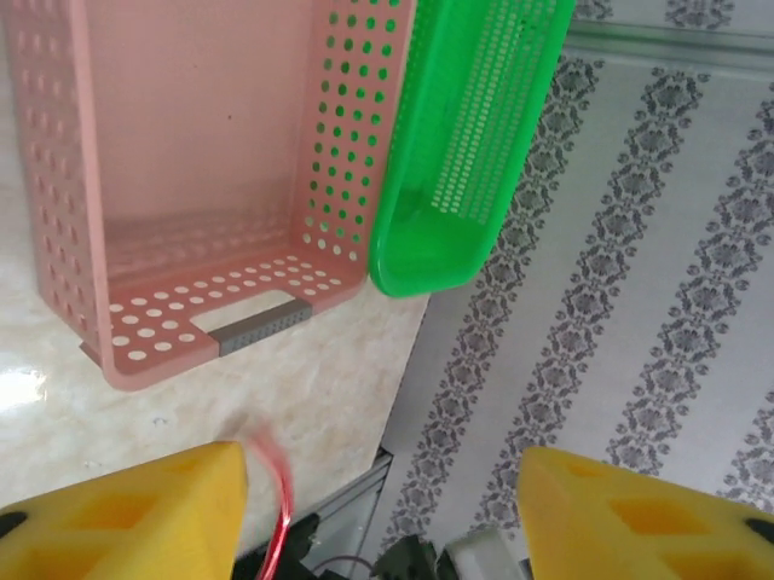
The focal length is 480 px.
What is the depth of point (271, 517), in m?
0.569
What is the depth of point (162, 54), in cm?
26.4
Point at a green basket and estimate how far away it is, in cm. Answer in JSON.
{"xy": [485, 54], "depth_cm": 52.9}
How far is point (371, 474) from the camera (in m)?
0.804
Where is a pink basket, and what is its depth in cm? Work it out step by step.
Location: (206, 138)
Opposite edges: (29, 195), (377, 195)
Apparent size = 377 − 29 = 348 px
Physical size ≈ 21.0 cm
Distance = focal length × physical size / apparent size = 480 × 21.0 / 348 = 29.0 cm
